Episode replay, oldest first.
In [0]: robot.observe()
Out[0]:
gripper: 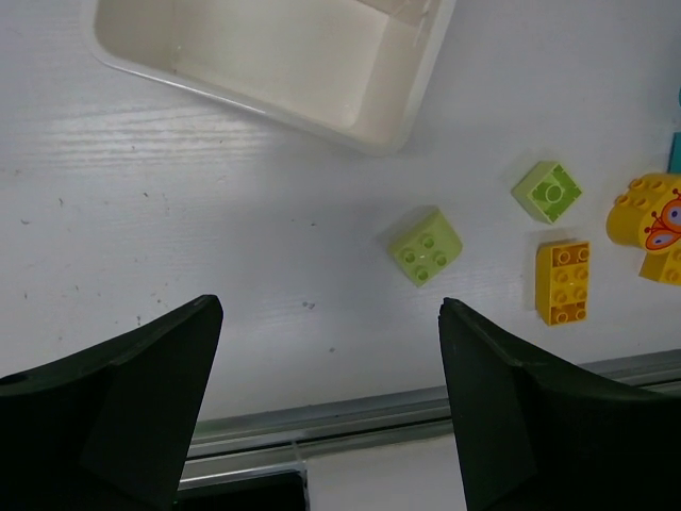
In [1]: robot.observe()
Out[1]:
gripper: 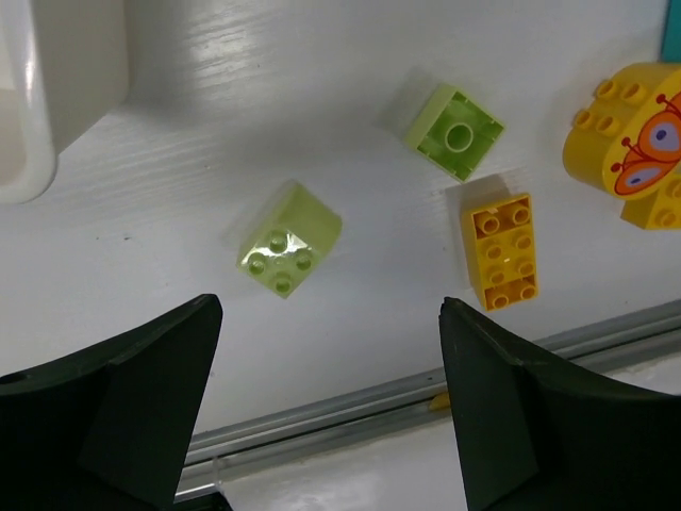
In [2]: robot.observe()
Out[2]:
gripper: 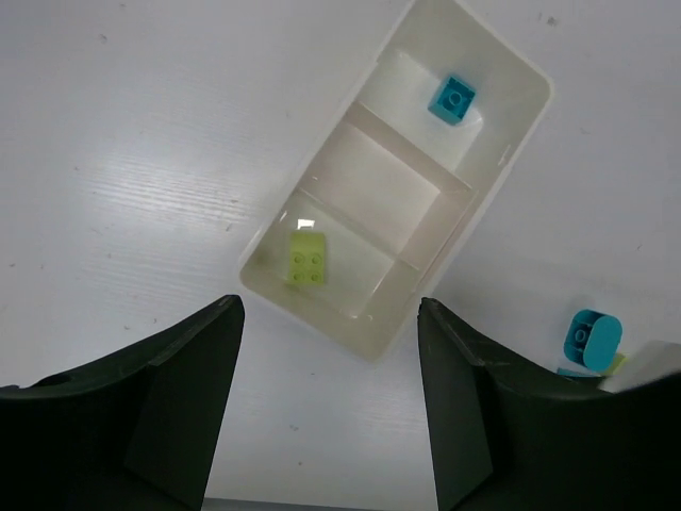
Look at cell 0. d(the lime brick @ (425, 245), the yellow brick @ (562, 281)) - 11.1 cm.
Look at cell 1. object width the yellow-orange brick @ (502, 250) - 3.5 cm.
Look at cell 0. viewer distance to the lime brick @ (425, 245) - 28.5 cm.
